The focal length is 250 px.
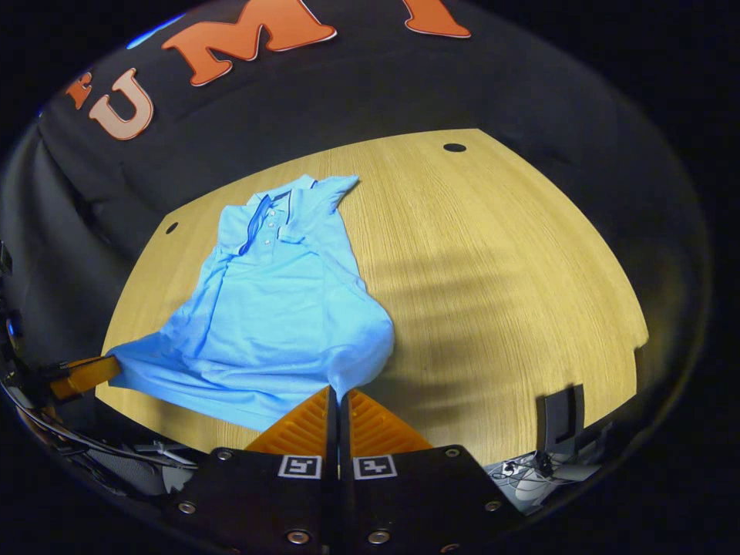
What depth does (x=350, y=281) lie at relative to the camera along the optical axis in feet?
0.98

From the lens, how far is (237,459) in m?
0.05

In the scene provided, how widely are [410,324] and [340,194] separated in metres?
0.28

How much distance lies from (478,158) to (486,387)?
476 mm

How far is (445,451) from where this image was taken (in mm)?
65

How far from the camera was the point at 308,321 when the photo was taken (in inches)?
11.14

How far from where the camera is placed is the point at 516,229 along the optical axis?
305 millimetres

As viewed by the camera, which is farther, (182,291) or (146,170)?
(146,170)

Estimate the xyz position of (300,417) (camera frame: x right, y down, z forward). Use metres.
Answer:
(-0.032, 0.078, 0.099)

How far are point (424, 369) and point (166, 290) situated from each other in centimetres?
50.4

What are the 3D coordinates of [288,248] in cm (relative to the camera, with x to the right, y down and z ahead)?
(-12.5, -5.2, 36.5)

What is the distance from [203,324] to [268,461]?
0.32m

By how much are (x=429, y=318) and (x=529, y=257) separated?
166mm

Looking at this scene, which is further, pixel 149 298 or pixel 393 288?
pixel 149 298

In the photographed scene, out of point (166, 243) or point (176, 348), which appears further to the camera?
point (166, 243)

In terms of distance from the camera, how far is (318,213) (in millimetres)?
385

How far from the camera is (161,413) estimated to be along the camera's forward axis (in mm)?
217

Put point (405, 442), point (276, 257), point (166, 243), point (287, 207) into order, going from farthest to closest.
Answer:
point (166, 243), point (287, 207), point (276, 257), point (405, 442)

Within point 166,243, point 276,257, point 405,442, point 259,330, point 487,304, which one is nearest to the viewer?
point 405,442

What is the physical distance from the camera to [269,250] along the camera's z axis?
369mm

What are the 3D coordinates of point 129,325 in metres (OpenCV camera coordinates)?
(-0.539, 0.123, 0.349)

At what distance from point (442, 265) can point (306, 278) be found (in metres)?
0.18

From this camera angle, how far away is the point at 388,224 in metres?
0.36
